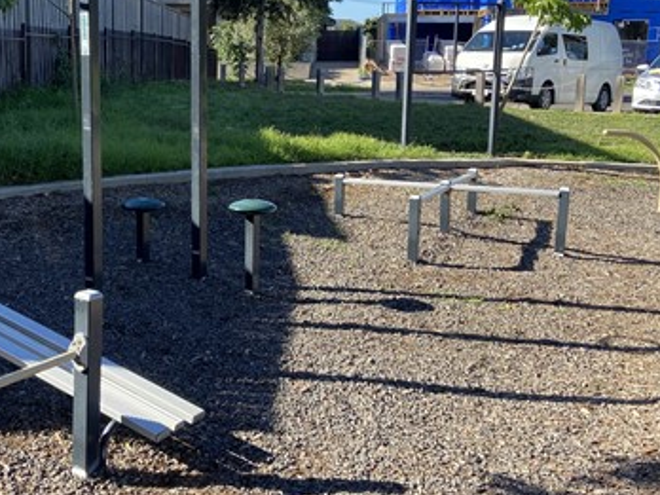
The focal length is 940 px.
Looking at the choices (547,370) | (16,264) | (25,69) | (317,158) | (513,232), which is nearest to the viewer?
(547,370)

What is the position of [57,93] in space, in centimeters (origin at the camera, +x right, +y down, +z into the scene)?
(-382, -216, 1281)

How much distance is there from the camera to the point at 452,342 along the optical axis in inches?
208

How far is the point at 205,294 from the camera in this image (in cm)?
574

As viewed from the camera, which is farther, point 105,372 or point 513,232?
point 513,232

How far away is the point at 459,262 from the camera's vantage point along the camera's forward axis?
23.1 ft

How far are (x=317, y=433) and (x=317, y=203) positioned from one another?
192 inches

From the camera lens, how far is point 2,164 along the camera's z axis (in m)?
7.98

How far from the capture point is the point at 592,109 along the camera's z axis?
21.6 meters

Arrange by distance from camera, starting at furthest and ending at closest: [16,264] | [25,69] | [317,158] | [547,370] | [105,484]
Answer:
[25,69] > [317,158] > [16,264] > [547,370] > [105,484]

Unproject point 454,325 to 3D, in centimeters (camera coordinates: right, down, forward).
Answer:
(72, 45, 559)

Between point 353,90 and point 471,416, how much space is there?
2409 centimetres

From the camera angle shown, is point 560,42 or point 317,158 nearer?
point 317,158

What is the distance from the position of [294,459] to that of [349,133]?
360 inches

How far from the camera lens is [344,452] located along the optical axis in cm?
380

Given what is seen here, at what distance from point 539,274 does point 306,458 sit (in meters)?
3.56

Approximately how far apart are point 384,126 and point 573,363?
345 inches

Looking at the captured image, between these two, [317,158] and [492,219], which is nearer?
[492,219]

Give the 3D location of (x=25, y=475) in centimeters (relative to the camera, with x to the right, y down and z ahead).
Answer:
(-111, 83, 337)

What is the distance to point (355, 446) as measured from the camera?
3.86 metres

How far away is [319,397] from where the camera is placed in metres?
4.37

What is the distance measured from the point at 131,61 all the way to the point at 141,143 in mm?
11946

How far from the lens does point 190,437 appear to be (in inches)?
150
